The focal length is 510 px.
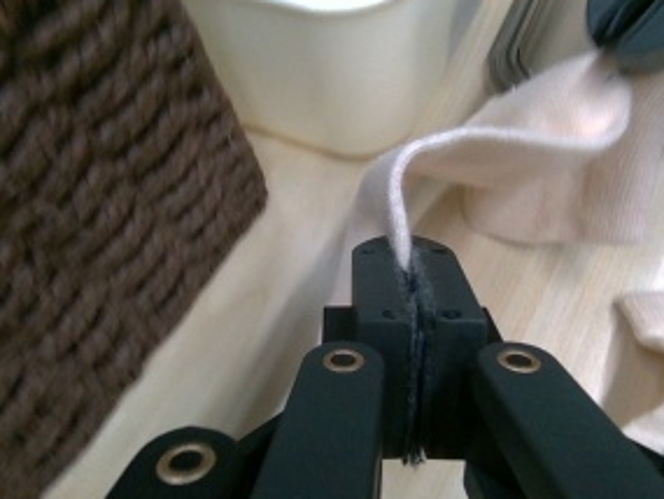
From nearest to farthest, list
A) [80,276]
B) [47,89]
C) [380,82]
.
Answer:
[47,89]
[80,276]
[380,82]

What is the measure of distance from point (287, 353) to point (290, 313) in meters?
0.01

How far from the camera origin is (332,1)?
13.6cm

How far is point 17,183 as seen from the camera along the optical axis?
0.11m

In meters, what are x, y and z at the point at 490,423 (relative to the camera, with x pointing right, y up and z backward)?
(0.020, -0.022, -0.064)

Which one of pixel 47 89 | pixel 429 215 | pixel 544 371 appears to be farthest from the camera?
pixel 429 215

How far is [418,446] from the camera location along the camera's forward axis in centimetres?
8.0

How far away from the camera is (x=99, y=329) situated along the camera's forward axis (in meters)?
0.15

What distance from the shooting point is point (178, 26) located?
12.8 centimetres

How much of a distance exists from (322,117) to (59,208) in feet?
0.32

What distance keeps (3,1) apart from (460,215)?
14.7cm

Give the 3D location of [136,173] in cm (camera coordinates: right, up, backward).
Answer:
(-5.3, 2.1, -14.0)

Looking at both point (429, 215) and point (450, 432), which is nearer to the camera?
point (450, 432)

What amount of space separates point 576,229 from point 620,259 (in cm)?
2.3

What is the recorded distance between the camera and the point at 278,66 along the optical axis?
16.9 centimetres

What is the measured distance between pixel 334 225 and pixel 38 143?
0.11 m

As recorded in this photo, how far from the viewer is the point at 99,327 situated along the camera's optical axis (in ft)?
0.50

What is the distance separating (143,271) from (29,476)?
0.07 meters

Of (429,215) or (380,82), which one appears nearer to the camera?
(380,82)

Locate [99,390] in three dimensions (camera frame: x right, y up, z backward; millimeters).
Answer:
(-72, -44, -159)

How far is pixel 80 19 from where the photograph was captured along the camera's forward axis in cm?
10.5

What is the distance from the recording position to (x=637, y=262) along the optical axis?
168 millimetres

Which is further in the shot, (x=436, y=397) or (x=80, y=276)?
(x=80, y=276)
